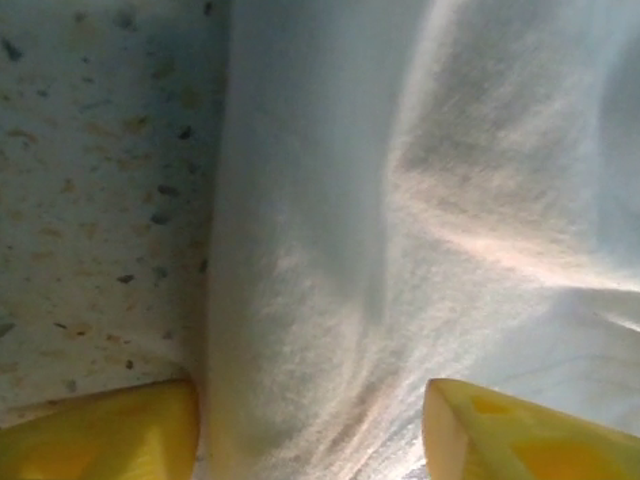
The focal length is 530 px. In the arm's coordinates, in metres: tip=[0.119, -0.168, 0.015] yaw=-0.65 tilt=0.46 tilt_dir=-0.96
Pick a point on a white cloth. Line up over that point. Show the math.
White cloth: pixel (477, 168)
Spot straight below the gripper: (308, 406)
Error right in the image ≈ 0.027 m
Error up in the image ≈ 0.042 m
Image right, in the arm's axes = (cos(yaw), sin(yaw)) = (cos(-0.65), sin(-0.65)) = (0.796, -0.605)
Image up, in the arm's axes = (-sin(yaw), cos(yaw)) = (0.605, 0.796)
Move = error right · image right + error up · image up = 0.027 · (0.796, -0.605) + 0.042 · (0.605, 0.796) = (0.047, 0.017) m
Target = tip + move = (0.119, -0.168) + (0.047, 0.017) = (0.166, -0.151) m
Length of the move = √(0.047² + 0.017²) = 0.050 m
Lined up already (within 0.02 m)? 0.050 ≥ 0.02, so no
